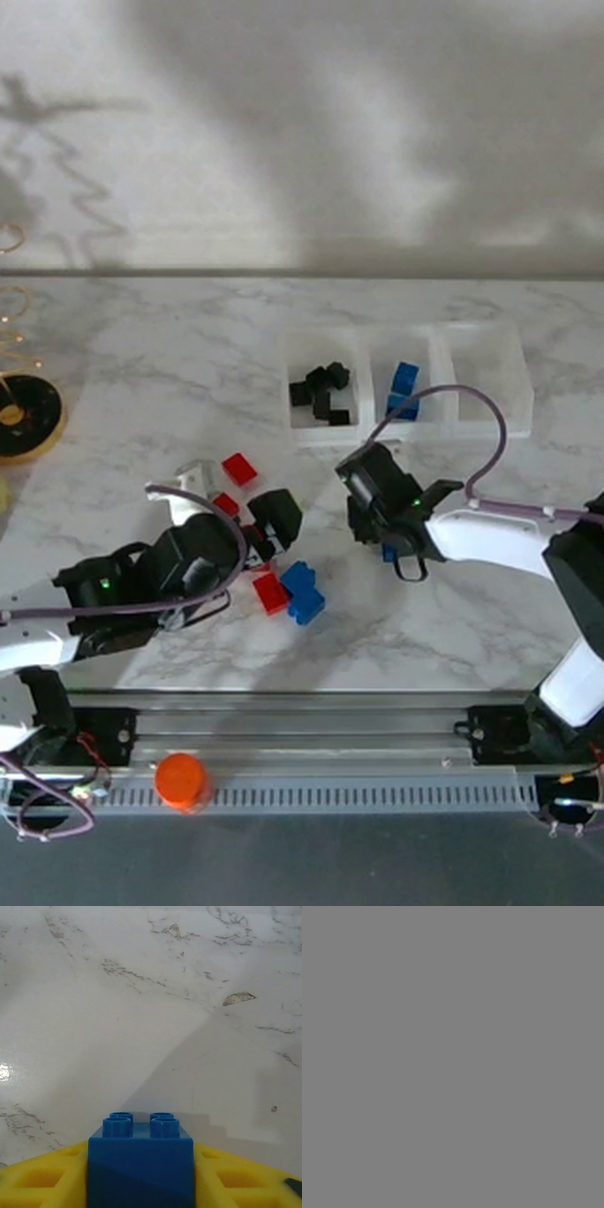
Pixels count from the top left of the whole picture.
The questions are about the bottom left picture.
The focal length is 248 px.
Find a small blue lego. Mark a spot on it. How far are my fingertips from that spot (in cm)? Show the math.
Where the fingertips would meet: pixel (141, 1154), depth ≈ 9.3 cm
Small blue lego: pixel (140, 1152), depth ≈ 7.6 cm
Forward = object depth - fingertip depth = 7.6 - 9.3 = -1.7 cm
Right of the fingertips ≈ 0.0 cm
Down from the fingertips ≈ -0.7 cm
Total distance = sqrt(forward^2 + right^2 + down^2) = sqrt((-1.7)^2 + 0.0^2 + (-0.7)^2) = 1.8 cm
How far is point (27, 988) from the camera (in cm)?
11.2
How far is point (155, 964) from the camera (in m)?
0.11
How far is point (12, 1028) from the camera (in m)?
0.11
